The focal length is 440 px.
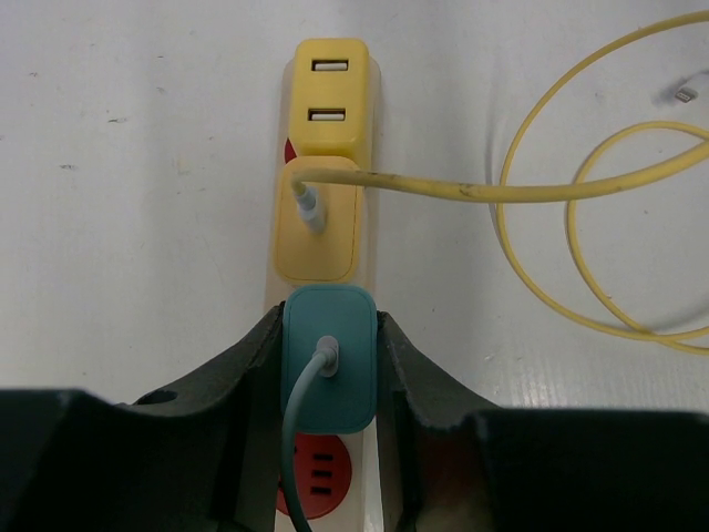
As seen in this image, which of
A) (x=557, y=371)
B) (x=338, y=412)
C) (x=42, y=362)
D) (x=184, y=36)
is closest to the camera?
(x=338, y=412)

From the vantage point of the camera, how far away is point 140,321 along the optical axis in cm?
21.9

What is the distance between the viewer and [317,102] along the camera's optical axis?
14.3 centimetres

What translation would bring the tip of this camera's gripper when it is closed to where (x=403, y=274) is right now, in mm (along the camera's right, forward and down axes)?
(31, 62, -15)

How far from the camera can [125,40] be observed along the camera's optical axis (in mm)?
243

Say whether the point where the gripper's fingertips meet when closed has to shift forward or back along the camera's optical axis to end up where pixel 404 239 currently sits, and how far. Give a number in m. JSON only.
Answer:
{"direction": "forward", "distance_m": 0.064}

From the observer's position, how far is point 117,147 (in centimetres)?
23.4

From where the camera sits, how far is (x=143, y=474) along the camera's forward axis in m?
0.048

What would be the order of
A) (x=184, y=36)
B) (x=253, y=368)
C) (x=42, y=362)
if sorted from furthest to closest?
(x=184, y=36), (x=42, y=362), (x=253, y=368)

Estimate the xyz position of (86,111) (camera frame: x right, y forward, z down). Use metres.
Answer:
(-0.148, 0.239, -0.088)

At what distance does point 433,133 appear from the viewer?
0.220 m

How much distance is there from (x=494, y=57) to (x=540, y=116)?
0.130 ft

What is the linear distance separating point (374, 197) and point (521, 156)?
0.075 m

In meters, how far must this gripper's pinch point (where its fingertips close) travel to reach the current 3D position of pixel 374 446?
0.083

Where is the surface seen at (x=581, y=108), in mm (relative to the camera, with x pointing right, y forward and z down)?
(114, 215, -80)

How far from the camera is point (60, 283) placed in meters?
0.226

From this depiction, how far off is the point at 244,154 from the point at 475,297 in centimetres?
13.9

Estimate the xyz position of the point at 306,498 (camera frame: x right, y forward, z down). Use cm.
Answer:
(-1.8, 17.0, 9.1)

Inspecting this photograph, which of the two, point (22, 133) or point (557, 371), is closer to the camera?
point (557, 371)

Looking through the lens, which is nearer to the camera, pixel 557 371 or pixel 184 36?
pixel 557 371

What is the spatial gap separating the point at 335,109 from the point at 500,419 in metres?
0.129

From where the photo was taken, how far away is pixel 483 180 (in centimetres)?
21.4

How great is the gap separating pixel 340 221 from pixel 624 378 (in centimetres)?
15.5

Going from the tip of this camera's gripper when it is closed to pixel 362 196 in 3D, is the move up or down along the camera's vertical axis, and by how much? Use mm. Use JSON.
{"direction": "up", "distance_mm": 41}

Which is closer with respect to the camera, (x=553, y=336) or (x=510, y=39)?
(x=553, y=336)

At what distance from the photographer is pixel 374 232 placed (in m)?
0.215
